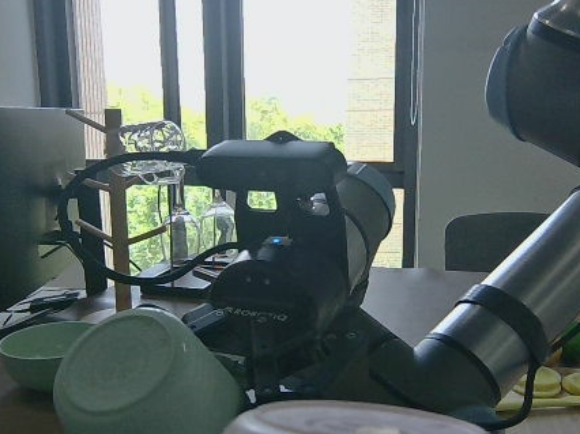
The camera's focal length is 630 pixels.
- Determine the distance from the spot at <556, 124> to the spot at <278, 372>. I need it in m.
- About 0.382 metres
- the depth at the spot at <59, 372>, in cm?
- About 25.0 centimetres
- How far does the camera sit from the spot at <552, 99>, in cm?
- About 57.0 centimetres
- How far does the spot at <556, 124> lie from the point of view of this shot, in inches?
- About 22.5 inches
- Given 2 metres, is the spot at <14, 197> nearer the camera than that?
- Yep
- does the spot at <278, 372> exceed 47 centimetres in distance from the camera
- Nope
